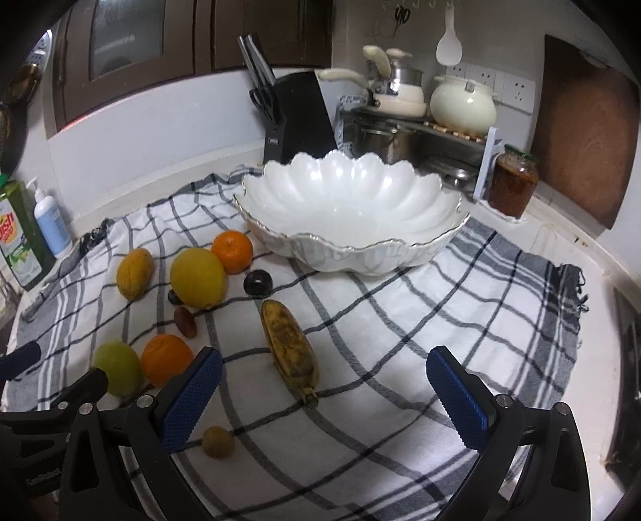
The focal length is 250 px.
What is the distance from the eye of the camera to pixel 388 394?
166mm

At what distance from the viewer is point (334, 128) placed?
1.911ft

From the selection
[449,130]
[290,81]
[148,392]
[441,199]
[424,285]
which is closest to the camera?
[148,392]

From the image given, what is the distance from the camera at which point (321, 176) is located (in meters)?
0.386

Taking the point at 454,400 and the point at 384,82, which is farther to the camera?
the point at 384,82

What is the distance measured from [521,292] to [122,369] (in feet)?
1.379

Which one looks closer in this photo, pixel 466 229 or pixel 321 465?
pixel 321 465

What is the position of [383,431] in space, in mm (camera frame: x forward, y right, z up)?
(146, 42, -110)

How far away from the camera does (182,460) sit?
11.7 cm

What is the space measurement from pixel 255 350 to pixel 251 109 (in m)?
0.540

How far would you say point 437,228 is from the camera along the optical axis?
0.288m

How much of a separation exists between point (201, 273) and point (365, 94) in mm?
565

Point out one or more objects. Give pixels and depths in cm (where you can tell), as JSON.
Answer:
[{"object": "fruit-strewn checked cloth", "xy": [441, 305], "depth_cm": 23.2}, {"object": "spotted banana", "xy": [289, 345], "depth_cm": 17.0}, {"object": "empty scalloped white bowl", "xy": [353, 241]}]

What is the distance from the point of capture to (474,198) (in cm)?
41.8

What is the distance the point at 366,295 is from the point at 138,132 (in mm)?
538

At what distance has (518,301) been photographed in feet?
0.748

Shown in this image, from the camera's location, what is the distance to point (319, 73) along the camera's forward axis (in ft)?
1.190

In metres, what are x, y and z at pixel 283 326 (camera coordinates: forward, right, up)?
(0.182, -0.031, -0.039)
